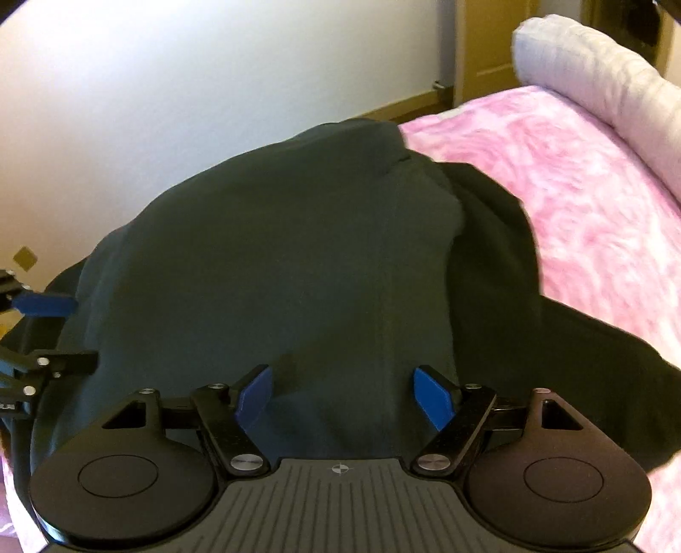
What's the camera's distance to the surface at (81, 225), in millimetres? roughly 763 millimetres
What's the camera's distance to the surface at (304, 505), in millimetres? roughly 42 millimetres
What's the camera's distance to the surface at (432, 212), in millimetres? roughly 146 millimetres
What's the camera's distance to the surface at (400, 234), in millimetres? roughly 138 millimetres
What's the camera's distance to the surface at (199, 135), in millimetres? roughly 827 millimetres
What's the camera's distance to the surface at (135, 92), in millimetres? roughly 609 millimetres
